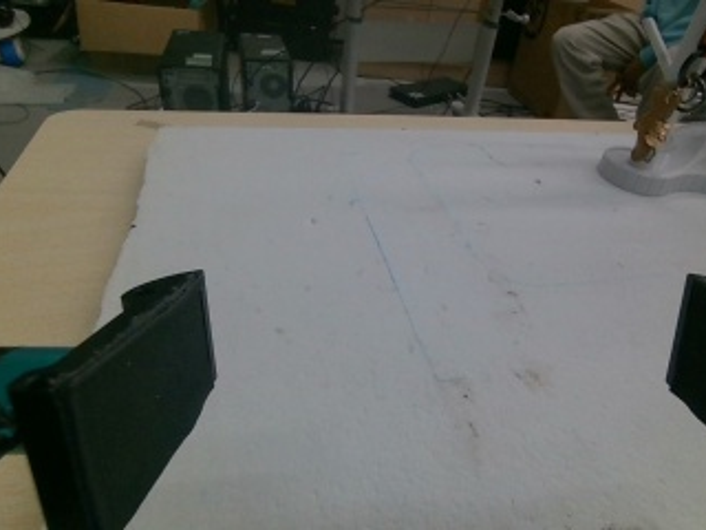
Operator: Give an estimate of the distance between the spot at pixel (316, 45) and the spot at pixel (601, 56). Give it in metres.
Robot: Taking depth into account, the spot at pixel (316, 45) and the spot at pixel (601, 56) are 1.60 meters apart.
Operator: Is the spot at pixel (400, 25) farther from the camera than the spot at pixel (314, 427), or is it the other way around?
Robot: Comparing the spot at pixel (400, 25) with the spot at pixel (314, 427), the object at greater depth is the spot at pixel (400, 25).
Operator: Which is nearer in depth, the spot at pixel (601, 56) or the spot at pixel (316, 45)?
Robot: The nearer to the camera, of the spot at pixel (601, 56) and the spot at pixel (316, 45), is the spot at pixel (601, 56).
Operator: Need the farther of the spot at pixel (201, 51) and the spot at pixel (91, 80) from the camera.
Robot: Of the spot at pixel (201, 51) and the spot at pixel (91, 80), the one farther from the camera is the spot at pixel (91, 80).
